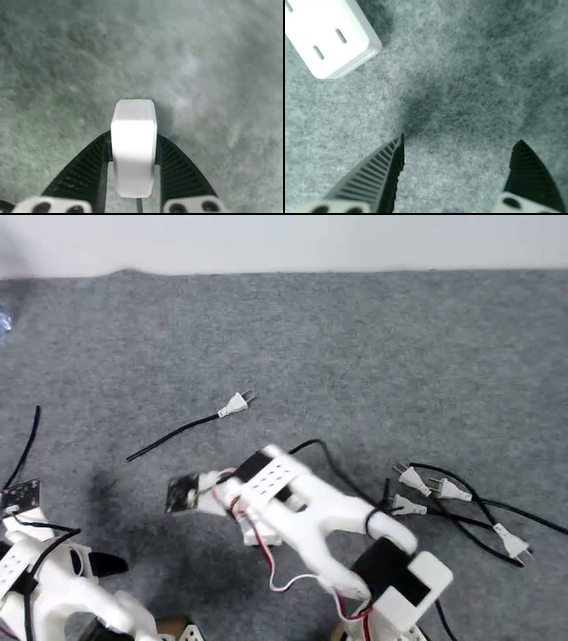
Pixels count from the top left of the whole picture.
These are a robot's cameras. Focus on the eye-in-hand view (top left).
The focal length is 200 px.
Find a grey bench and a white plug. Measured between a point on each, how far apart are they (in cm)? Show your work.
Grey bench: pixel (212, 53), depth ~ 10.2 cm
White plug: pixel (133, 155), depth ~ 10.4 cm
Offset in the image plane ~ 6.6 cm
Depth offset = 10.4 - 10.2 = 0.2 cm
Straight-line distance = sqrt(offset in the image plane**2 + depth offset**2) = sqrt(6.6**2 + 0.2**2) = 6.6 cm
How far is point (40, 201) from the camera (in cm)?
7.2
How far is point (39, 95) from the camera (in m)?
0.118
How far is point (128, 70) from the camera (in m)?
0.108
